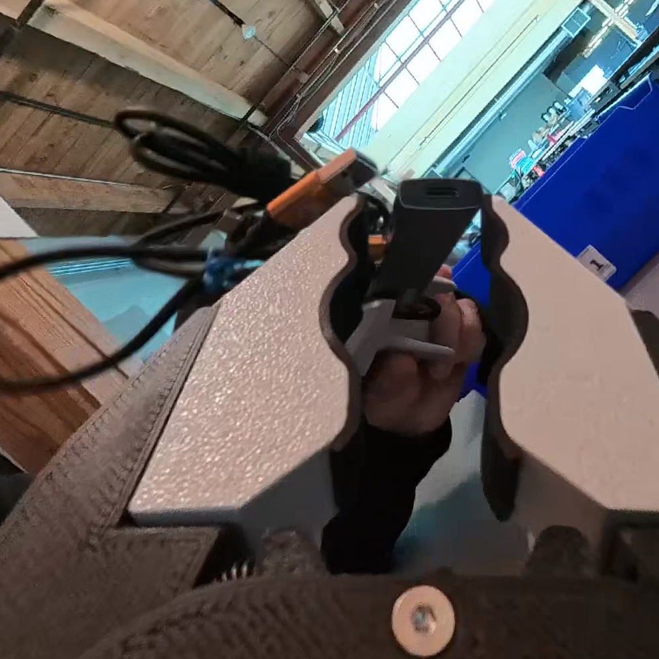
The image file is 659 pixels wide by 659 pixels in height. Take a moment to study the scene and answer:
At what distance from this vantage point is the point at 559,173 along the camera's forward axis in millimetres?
377

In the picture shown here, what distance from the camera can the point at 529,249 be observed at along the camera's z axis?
0.10 m

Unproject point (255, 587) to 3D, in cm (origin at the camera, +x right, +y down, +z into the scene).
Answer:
(-0.6, 2.4, 5.8)

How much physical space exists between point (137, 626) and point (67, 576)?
1.3cm

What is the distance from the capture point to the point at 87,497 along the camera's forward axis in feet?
0.24

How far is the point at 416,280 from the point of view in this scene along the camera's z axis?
18.2 cm

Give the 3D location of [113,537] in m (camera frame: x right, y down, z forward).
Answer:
(-0.022, 0.022, 0.069)

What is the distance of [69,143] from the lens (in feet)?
14.14

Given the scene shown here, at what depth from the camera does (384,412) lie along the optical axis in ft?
0.97

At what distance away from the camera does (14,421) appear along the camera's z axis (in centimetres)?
101.3

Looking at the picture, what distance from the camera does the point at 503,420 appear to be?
7.3cm

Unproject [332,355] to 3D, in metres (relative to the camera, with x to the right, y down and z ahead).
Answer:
(0.002, 0.003, 0.086)

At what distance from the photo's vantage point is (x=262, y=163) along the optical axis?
0.623 feet
